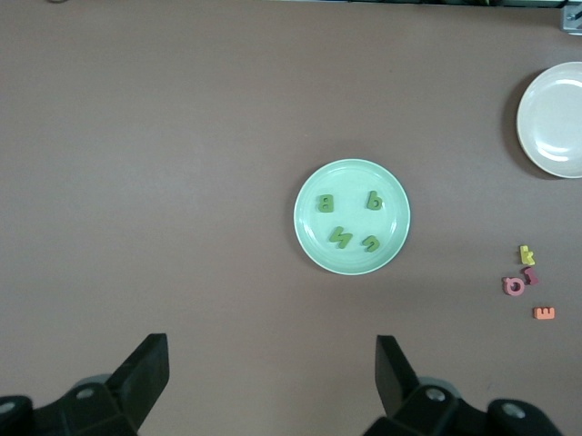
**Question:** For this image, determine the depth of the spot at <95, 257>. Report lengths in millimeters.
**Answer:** Maybe 627 millimeters.

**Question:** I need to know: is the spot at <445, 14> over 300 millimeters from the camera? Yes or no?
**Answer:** yes

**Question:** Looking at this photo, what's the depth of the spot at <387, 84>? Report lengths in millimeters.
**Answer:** About 623 millimeters from the camera.

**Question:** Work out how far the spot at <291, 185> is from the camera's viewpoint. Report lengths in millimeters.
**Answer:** The spot at <291, 185> sits about 628 millimeters away.

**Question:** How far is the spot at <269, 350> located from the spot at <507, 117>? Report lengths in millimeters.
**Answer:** The distance is about 601 millimeters.

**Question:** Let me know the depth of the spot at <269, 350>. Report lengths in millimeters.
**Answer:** 638 millimeters.

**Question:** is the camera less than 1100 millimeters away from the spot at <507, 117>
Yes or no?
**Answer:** yes

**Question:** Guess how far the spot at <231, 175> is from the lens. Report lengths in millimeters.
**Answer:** It's 625 millimeters away.

